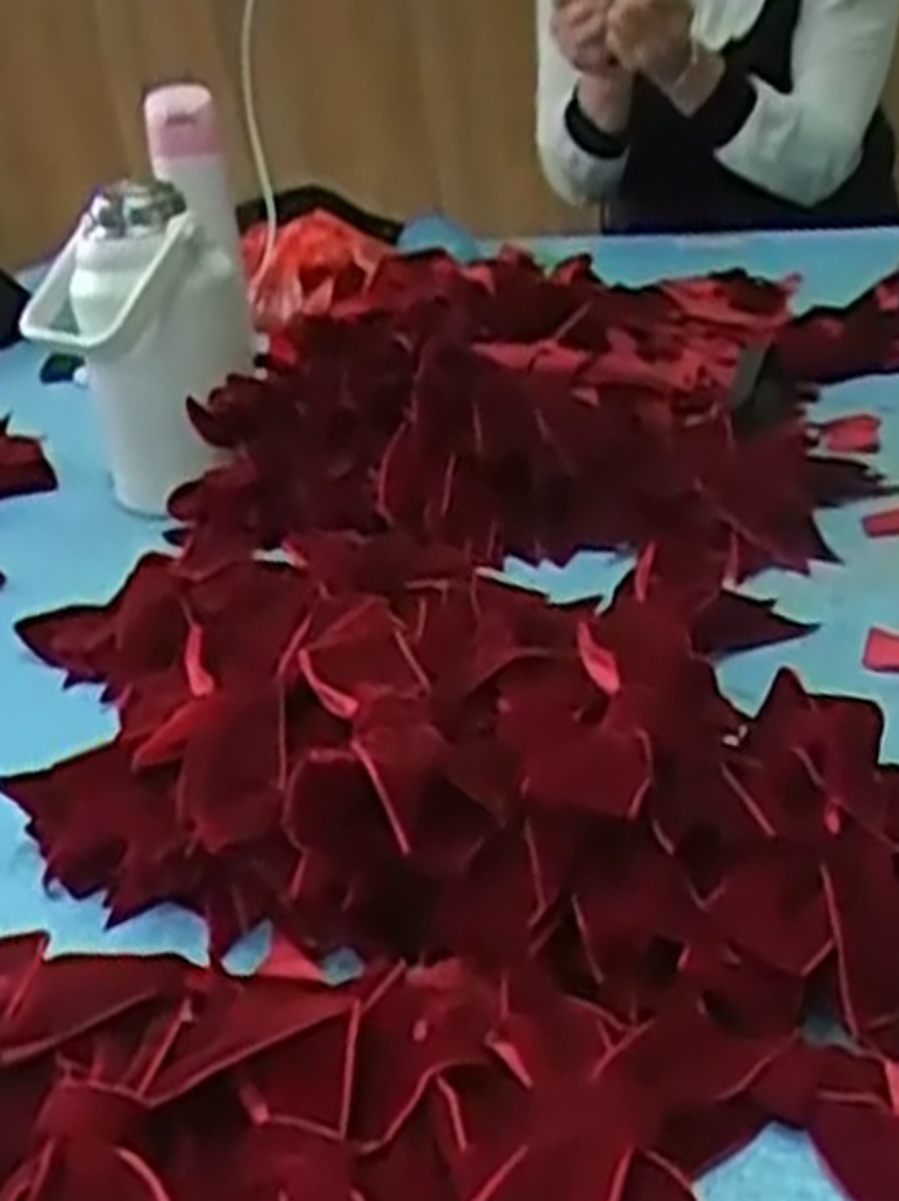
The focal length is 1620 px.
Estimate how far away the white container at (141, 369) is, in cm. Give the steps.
Opposite edges: (81, 217), (220, 457)
Physical span: about 17.6 cm
Span in the image = sqrt((220 - 81)^2 + (457 - 217)^2) = 277 px
Distance = focal length * physical span / span in the image = 1620 * 17.6 / 277 = 102.9 cm
